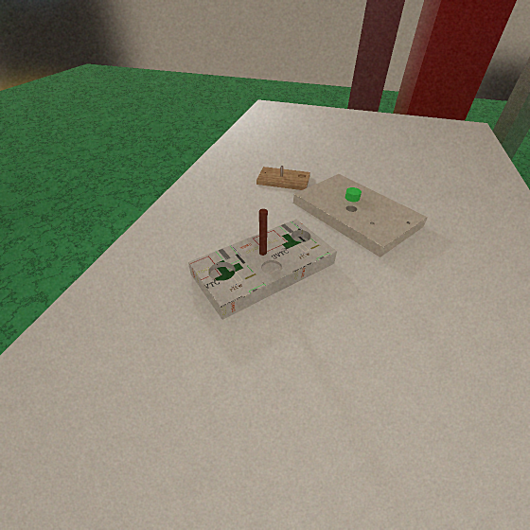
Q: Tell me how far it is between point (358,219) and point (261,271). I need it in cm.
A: 19.4
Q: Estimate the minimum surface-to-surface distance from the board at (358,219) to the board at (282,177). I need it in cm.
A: 1.6
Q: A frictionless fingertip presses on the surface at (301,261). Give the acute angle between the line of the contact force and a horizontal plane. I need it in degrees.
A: 89
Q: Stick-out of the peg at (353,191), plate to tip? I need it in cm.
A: 1.3
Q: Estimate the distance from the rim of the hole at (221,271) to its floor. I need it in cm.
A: 0.9
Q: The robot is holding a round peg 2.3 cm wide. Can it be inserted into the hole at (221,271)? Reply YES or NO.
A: YES
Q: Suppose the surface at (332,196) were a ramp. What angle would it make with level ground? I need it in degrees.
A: 0
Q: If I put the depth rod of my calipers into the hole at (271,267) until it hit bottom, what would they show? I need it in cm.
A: 0.5
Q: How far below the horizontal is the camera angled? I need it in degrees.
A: 43
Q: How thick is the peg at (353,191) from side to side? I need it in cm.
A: 2.5
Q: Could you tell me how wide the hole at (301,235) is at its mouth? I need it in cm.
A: 2.9
